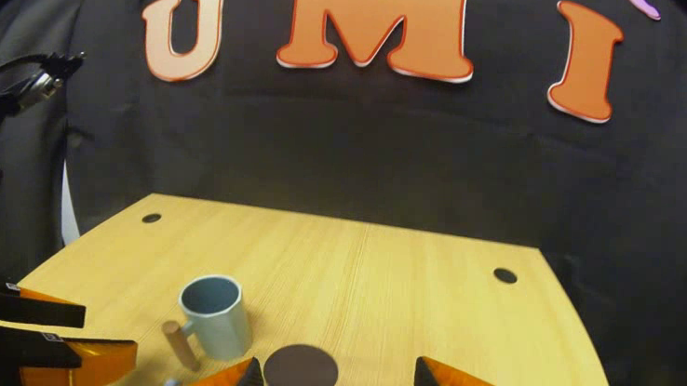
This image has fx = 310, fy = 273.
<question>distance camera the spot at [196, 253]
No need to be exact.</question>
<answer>Approx. 18 in</answer>
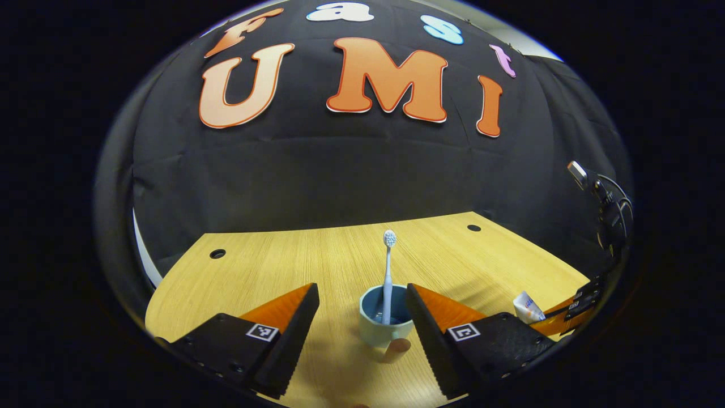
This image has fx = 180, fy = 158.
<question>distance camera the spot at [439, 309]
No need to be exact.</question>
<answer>Approx. 4 in</answer>
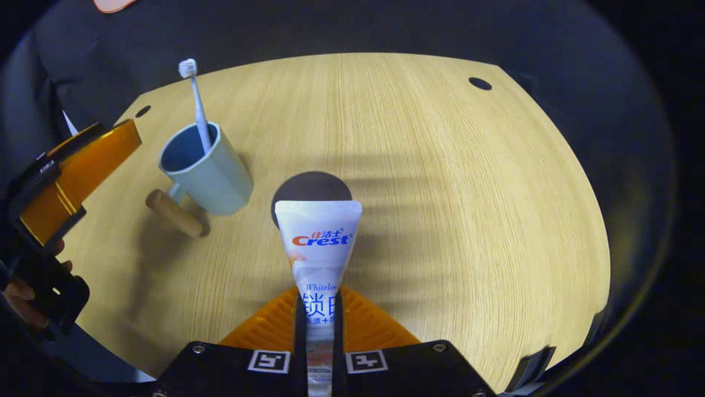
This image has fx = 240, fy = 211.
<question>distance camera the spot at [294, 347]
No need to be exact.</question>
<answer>Approx. 3 in</answer>
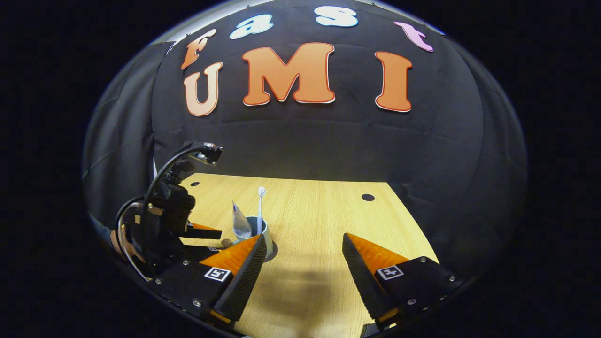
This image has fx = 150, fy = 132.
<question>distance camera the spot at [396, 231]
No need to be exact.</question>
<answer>Approx. 14 in</answer>
